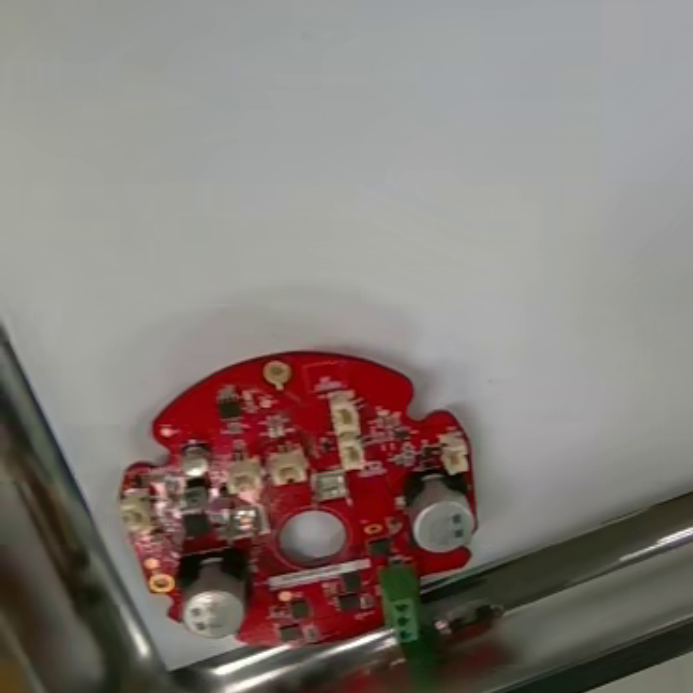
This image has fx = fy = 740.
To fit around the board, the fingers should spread 90 millimeters.
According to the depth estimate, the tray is 223 millimeters from the camera.
